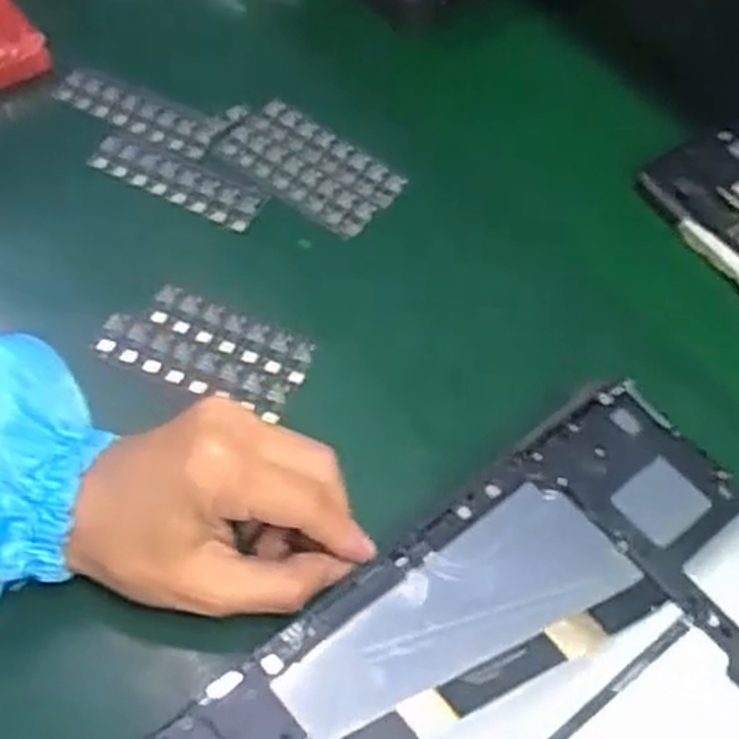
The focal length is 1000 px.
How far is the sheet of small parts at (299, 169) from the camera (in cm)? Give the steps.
Opposite edges: (230, 110), (388, 207)
Actual span ≈ 9.8 cm
Span in the image = √((388 − 230)² + (207 − 110)²) = 185 px
Depth = focal length × actual span / span in the image = 1000 × 9.8 / 185 = 53.0 cm
